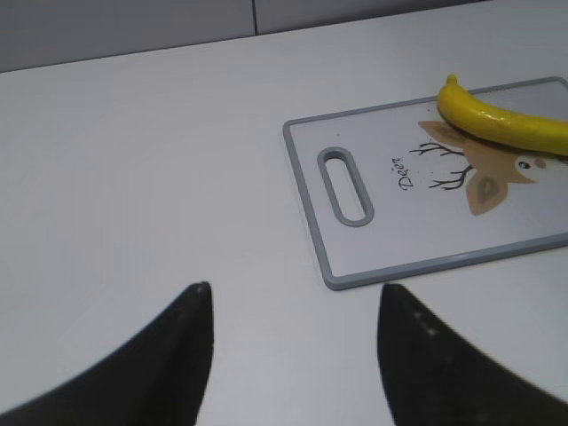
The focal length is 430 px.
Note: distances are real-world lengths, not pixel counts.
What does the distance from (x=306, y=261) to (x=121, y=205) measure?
8.15 inches

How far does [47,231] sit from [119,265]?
0.09 m

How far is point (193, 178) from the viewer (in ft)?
1.58

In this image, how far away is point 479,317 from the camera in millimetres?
371

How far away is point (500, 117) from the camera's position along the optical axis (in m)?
0.47

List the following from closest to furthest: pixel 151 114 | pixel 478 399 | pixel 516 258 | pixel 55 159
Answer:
pixel 478 399 → pixel 516 258 → pixel 55 159 → pixel 151 114

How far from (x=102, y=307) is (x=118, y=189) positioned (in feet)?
0.46

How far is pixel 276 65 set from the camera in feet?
2.01

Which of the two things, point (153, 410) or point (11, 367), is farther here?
point (11, 367)

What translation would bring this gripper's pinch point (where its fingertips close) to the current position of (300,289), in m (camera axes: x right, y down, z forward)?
(0.011, 0.049, 0.272)

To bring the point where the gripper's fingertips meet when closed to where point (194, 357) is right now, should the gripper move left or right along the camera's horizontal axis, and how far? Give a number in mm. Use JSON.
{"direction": "left", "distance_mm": 23}

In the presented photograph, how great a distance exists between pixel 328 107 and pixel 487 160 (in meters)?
0.20

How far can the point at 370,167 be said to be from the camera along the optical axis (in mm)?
475

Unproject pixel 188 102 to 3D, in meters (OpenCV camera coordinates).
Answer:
(-0.127, -0.126, 0.568)

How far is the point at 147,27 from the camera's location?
0.62 m

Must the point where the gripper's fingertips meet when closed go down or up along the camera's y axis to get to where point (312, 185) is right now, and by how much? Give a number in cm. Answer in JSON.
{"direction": "up", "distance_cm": 4.8}

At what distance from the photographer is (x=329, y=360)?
352 mm

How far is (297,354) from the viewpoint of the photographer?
356mm

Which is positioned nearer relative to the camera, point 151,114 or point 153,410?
point 153,410

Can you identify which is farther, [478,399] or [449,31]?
[449,31]

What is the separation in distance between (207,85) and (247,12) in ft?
0.45

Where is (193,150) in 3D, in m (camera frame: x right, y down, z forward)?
(-0.108, -0.057, 0.511)

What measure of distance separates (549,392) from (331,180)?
0.867 feet

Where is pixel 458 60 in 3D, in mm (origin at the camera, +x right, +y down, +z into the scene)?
(234, -189, 598)

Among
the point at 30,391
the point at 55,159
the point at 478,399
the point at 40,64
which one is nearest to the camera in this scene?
the point at 478,399

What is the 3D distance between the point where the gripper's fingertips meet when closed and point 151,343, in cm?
4.5

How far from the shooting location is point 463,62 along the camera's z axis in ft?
1.95
